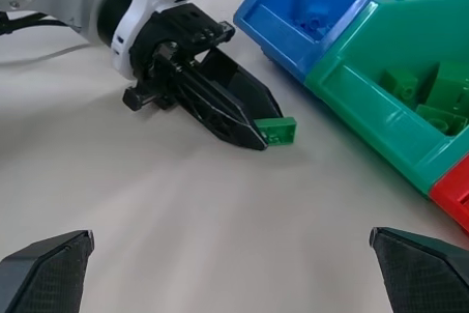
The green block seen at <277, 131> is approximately 0.02 meters in width.
